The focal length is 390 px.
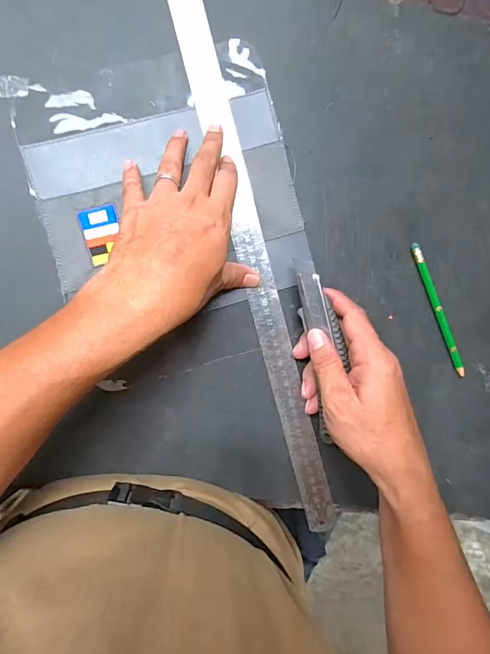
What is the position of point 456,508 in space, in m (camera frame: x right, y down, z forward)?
(0.206, 0.177, 0.396)

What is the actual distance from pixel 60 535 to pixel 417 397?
0.331 metres

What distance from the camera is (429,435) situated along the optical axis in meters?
0.397

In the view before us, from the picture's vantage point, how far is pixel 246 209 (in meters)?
0.350

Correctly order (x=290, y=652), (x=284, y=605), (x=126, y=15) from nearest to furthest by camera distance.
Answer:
(x=290, y=652) < (x=284, y=605) < (x=126, y=15)

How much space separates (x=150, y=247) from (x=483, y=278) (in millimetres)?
326

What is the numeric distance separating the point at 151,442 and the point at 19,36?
0.370 metres

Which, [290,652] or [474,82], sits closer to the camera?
[290,652]

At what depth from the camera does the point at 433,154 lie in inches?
14.58

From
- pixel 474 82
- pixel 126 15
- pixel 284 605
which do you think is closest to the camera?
pixel 284 605

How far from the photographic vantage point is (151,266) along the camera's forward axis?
0.250m

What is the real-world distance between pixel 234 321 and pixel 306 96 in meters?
0.215

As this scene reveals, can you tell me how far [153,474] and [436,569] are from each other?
23.9 cm

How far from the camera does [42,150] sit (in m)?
0.320

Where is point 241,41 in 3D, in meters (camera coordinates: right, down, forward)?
(-0.003, -0.252, 0.333)

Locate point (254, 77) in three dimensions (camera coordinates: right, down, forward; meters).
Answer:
(0.008, -0.222, 0.336)

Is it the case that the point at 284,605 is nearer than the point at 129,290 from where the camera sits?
No

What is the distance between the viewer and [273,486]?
0.383 m

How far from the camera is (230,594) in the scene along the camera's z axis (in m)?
0.258

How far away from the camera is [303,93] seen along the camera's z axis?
346 millimetres

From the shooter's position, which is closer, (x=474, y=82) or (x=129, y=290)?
(x=129, y=290)

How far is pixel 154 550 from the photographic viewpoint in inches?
10.38

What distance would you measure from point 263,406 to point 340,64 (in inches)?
12.76
